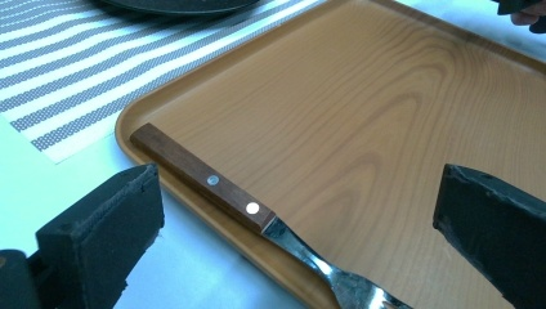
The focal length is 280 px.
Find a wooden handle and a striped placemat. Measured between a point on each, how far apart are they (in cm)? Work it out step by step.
Wooden handle: at (197, 175), depth ≈ 15.0 cm
Striped placemat: at (92, 53), depth ≈ 22.6 cm
Gap across the image ≈ 14.3 cm
Depth gap = 22.6 - 15.0 = 7.6 cm
Straight-line distance = sqrt(gap across the image^2 + depth gap^2) = sqrt(14.3^2 + 7.6^2) = 16.2 cm
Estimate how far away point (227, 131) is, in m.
0.19
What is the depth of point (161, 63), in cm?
23.0
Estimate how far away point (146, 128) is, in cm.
16.7
